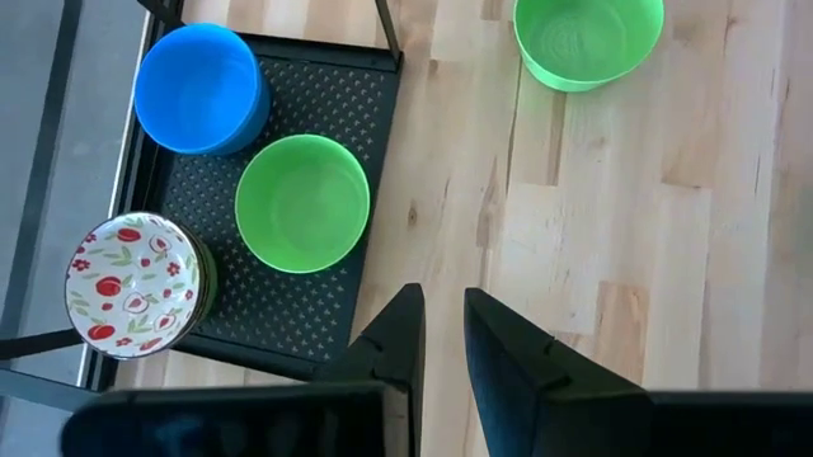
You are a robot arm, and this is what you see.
Query: In end-effector terms, how much left/right and up/down until the tool tip points at the blue bowl at pixel (197,86)? No need to be exact.
Result: Left 22 centimeters; up 5 centimeters.
Query: If the hand keeps moving straight where it points, how far until the fingertips are level with the blue bowl at pixel (197,86)? No need to be exact.
Result: About 33 centimeters.
Query: I'd like the distance from the camera to the white red-patterned bowl at pixel (131,284). No need to be exact.
Result: About 38 centimeters.
Query: distance from fingertips to the green bowl at pixel (302,202)? No need to be exact.
Result: About 30 centimeters.
Query: The white red-patterned bowl at pixel (131,284), left or right of the fingertips, and how much? No need to be exact.
Result: Left 27 centimeters.
